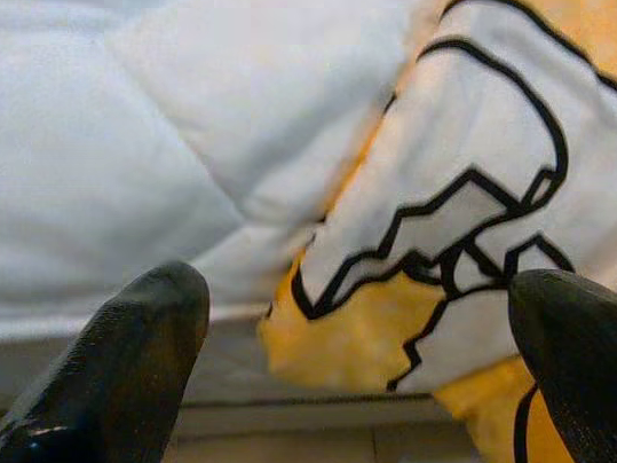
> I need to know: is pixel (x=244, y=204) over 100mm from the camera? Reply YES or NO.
YES.
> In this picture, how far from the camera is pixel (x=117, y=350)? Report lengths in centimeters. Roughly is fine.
7cm.
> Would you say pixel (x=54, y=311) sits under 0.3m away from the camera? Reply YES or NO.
YES.
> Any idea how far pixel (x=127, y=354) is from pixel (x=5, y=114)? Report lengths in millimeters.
133mm.
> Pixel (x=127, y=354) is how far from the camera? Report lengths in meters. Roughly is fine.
0.06m.
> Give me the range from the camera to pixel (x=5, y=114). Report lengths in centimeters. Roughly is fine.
16cm.
